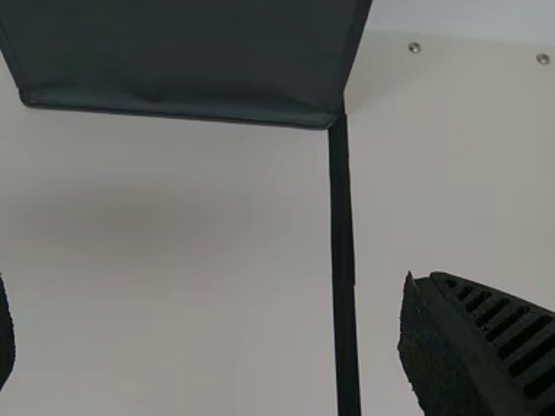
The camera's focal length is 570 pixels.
1. Camera-wise, pixel (x=19, y=354) or pixel (x=38, y=168), which is closer?
pixel (x=19, y=354)
2. Along the viewing direction, how far away is pixel (x=339, y=394)? A rough figure will do.
around 43 centimeters
3. What's the depth of pixel (x=190, y=9) in this frame? A rough figure will do.
around 44 centimeters
